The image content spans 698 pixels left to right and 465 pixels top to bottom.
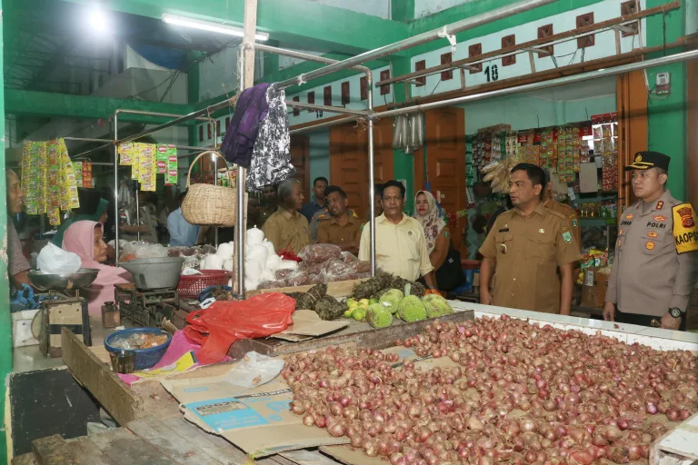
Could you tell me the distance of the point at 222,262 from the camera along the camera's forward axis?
4473 mm

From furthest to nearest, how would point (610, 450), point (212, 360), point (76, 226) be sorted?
point (76, 226) > point (212, 360) > point (610, 450)

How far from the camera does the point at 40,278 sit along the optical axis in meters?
3.22

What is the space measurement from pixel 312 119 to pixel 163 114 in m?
3.51

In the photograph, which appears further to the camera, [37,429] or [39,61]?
[39,61]

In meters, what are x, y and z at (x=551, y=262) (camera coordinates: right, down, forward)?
(1.60, 0.23, 4.34)

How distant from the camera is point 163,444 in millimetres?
1846

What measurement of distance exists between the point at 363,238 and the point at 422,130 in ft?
8.70

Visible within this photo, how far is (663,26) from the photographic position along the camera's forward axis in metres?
5.00

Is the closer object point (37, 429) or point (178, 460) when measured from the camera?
point (178, 460)

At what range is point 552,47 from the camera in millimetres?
5855

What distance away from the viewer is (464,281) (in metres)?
6.67

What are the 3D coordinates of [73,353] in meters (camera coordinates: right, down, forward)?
(-1.45, 0.64, 2.89)

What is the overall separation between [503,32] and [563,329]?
4372 millimetres

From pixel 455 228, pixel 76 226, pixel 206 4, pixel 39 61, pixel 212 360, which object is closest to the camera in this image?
pixel 212 360

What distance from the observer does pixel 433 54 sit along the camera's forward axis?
7211mm

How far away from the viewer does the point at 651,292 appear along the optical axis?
4.04 m

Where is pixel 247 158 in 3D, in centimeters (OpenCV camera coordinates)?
(-63, -46, 340)

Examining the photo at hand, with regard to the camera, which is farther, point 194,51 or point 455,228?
point 194,51

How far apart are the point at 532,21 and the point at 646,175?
9.20ft

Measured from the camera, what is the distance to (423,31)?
753 cm

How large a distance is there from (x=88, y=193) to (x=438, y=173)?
681 cm

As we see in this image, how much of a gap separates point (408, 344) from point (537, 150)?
16.6 feet
